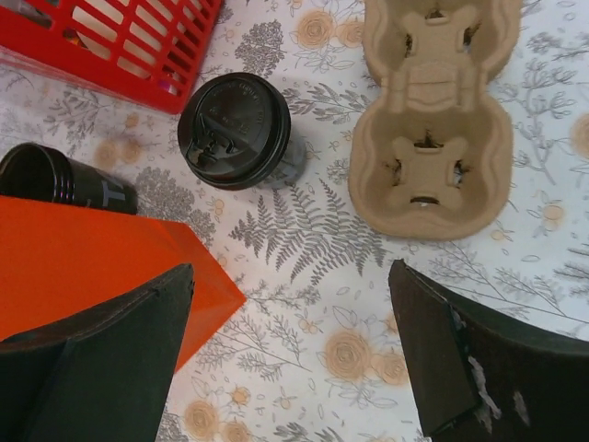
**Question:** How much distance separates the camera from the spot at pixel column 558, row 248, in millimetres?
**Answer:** Roughly 272 mm from the viewpoint.

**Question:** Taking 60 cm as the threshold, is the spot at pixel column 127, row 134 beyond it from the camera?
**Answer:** No

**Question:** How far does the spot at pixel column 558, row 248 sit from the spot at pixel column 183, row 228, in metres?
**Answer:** Straight line: 0.33 m.

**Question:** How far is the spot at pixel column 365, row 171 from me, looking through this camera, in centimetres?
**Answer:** It's roughly 26 cm from the lens.

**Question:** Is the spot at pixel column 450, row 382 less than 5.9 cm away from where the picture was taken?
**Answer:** No

